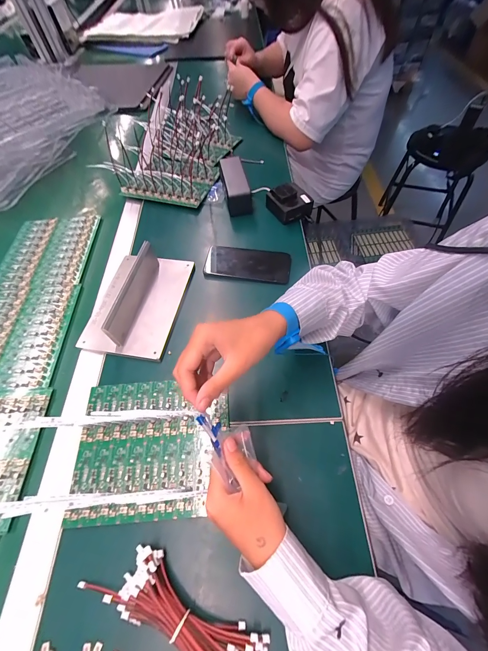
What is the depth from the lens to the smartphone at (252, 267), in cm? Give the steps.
Opposite edges: (205, 260), (290, 269)
Actual size parallel to the image plane ≈ 15.9 cm
Size in pixels = √((290 − 205)² + (269 − 260)²) = 85 px
Focal length ≈ 280 px
Distance = focal length × actual size / size in pixels = 280 × 15.9 / 85 = 52.4 cm
